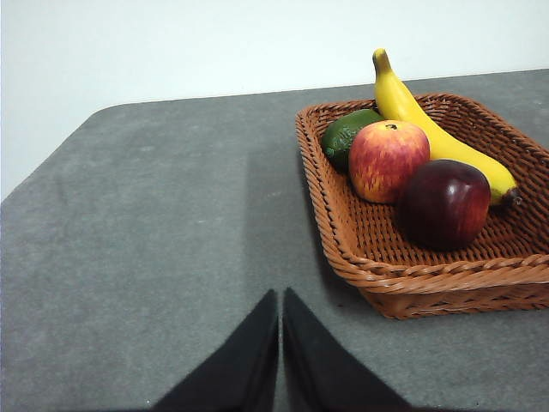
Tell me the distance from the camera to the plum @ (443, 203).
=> 26.7 cm.
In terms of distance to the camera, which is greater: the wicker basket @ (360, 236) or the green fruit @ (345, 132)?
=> The green fruit.
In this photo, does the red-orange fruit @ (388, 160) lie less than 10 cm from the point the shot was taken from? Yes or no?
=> No.
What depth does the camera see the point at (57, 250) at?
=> 34.5 cm.
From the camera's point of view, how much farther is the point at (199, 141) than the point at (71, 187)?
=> 9.4 cm.
